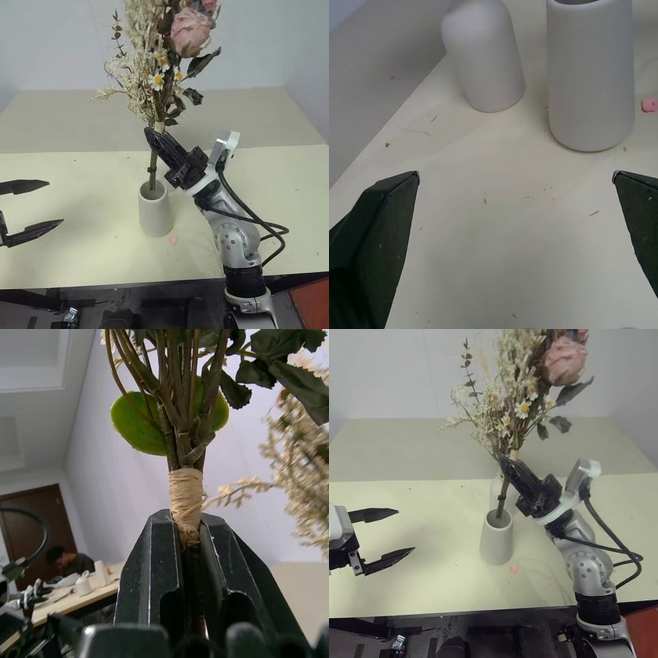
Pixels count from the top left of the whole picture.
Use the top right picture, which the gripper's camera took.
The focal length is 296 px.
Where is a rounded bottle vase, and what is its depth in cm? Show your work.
Position in the image: (482, 52)
Opposite edges: (447, 54), (515, 35)
Span in pixels = √((515 - 447)² + (54 - 35)²) = 71 px
Actual span ≈ 7.2 cm
Distance = focal length · actual span / span in pixels = 296 · 7.2 / 71 = 30.0 cm
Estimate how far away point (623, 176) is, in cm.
9.8
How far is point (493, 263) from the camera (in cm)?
24.7
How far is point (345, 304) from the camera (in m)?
0.061
